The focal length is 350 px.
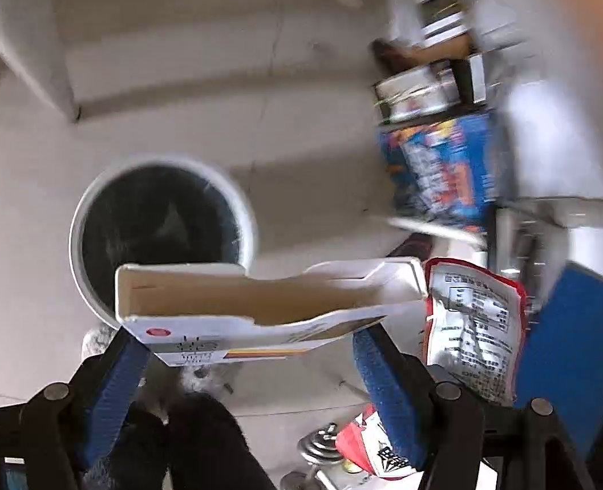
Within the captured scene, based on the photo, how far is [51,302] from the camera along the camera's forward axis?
57.1 cm

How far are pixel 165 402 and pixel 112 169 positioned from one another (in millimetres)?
524

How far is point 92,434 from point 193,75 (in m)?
0.754

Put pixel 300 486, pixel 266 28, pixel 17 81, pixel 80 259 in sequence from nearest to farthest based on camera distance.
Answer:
pixel 80 259 < pixel 17 81 < pixel 266 28 < pixel 300 486

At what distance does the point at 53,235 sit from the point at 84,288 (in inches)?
11.54

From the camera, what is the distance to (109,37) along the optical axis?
1.843 feet

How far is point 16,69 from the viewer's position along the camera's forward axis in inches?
9.83

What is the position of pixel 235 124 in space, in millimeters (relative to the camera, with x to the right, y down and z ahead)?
(-141, -264, 727)

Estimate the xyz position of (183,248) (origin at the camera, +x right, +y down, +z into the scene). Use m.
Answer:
(-0.216, 0.007, 0.617)

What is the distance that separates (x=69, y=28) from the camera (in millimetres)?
512

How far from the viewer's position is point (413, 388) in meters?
0.083

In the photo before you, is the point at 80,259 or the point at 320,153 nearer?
the point at 80,259

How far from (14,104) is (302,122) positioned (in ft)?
2.159

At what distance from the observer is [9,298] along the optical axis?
0.523m

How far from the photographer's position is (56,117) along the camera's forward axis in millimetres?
535

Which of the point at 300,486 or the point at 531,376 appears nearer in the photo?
the point at 531,376

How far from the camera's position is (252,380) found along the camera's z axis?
82.0 cm

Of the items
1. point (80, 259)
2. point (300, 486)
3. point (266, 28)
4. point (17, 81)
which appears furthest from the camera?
point (300, 486)

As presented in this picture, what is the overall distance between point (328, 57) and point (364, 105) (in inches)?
6.43

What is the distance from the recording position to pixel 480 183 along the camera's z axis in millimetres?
698

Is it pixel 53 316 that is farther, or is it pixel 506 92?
pixel 506 92

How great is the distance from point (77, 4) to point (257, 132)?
0.524 metres

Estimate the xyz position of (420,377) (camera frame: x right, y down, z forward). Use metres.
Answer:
(0.033, 0.036, 0.087)
